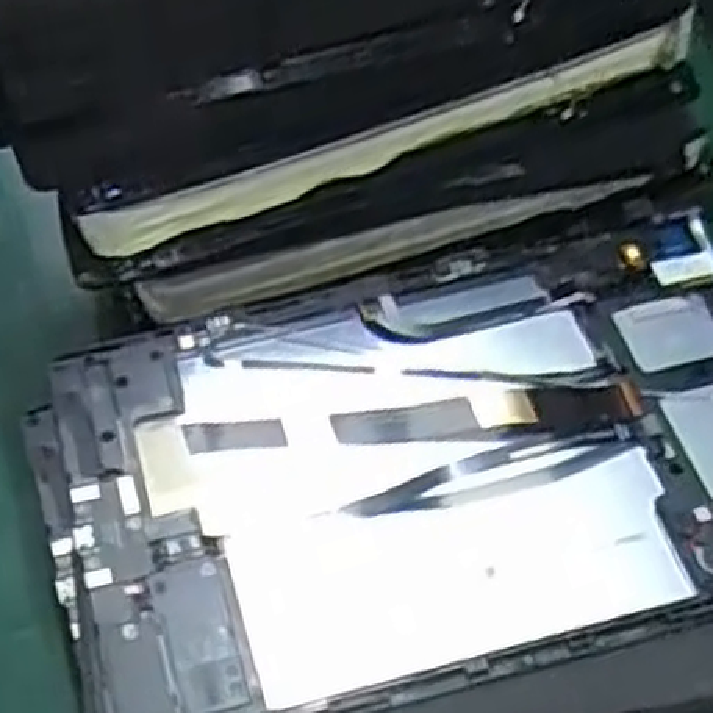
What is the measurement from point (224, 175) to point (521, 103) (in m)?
0.118

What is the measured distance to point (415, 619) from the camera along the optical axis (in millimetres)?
334

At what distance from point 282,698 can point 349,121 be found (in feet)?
0.677

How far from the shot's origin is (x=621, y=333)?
0.397 m

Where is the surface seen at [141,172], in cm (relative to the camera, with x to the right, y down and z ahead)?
(-7.5, -6.3, 39.6)

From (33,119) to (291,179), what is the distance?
9.5cm

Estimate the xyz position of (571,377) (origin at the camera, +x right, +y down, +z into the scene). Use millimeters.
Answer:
(71, 8, 385)

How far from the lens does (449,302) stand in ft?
1.347

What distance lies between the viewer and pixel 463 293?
41.2 cm

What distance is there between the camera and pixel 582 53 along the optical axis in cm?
44.4

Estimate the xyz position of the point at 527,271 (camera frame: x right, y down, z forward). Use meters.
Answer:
(0.060, -0.030, 0.416)

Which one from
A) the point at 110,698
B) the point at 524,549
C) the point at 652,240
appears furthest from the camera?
the point at 652,240

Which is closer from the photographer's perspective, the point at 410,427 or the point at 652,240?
the point at 410,427

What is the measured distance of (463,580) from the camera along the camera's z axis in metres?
0.342

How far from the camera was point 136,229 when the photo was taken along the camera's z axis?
40.7 centimetres

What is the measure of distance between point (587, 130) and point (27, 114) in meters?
0.216

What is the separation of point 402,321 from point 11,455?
20.0 cm

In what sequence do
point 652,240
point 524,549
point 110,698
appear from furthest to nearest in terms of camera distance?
point 652,240, point 524,549, point 110,698

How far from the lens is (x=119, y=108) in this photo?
381 mm

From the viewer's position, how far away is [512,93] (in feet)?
1.442

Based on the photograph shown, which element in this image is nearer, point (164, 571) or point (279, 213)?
point (164, 571)

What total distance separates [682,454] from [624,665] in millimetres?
75

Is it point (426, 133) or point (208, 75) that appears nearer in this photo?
point (208, 75)
